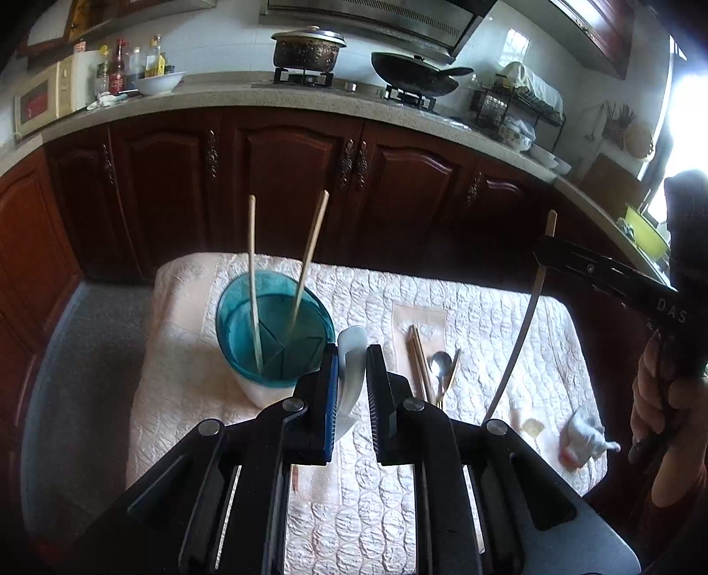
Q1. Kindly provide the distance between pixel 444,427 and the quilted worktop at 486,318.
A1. Straight line: 18.5 inches.

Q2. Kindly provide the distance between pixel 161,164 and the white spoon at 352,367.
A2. Straight line: 34.4 inches.

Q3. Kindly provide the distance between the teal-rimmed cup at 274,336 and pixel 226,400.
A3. Straight line: 4.6 inches.

